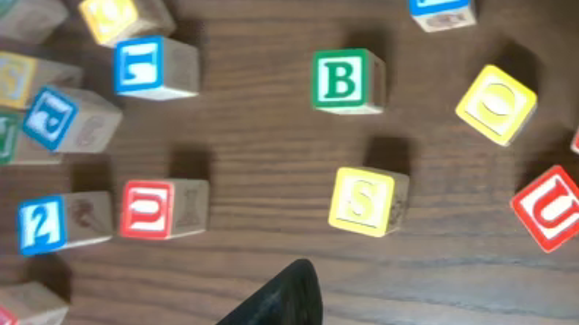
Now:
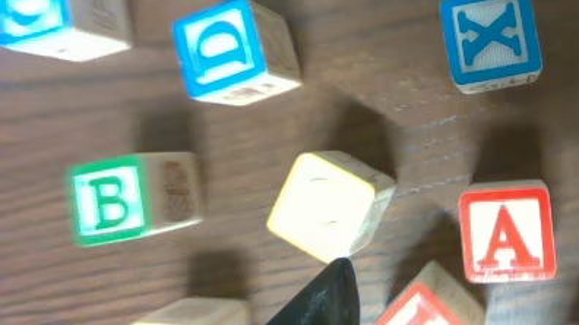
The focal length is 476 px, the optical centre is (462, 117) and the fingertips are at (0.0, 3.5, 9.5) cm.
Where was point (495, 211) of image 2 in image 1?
out of view
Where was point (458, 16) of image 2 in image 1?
out of view
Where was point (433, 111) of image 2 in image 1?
[571, 58]
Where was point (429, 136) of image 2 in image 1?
[566, 75]
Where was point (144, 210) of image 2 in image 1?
[363, 89]
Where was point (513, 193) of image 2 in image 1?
out of view
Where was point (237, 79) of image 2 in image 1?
[446, 7]
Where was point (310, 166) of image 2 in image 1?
[492, 74]
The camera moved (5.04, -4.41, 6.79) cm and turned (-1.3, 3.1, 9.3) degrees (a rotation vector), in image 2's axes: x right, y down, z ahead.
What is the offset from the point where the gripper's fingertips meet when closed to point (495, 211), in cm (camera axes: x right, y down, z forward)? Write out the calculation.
Same point in image 1: out of view, so can't triangulate
Depth by eye ≈ 15.5 cm
Right of the camera = (x - centre x) * depth / focal length = (495 - 462) * 15.5 / 476 = 1.1 cm
Down from the camera = (y - centre y) * depth / focal length = (211 - 117) * 15.5 / 476 = 3.1 cm
Offset = (right, down, depth) - fingertips = (1.1, 3.1, 15.5) - (0.0, 3.5, 9.5) = (1.1, -0.4, 6.0) cm
Between the fingers? no
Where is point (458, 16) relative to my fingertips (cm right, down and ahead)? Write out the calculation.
Same point in image 1: out of view, so can't triangulate
Depth by eye ≈ 16.0 cm
Right of the camera = (x - centre x) * depth / focal length = (458 - 462) * 16.0 / 476 = -0.1 cm
Down from the camera = (y - centre y) * depth / focal length = (16 - 117) * 16.0 / 476 = -3.4 cm
Offset = (right, down, depth) - fingertips = (-0.1, -3.4, 16.0) - (0.0, 3.5, 9.5) = (-0.1, -6.9, 6.5) cm
Between the fingers? no
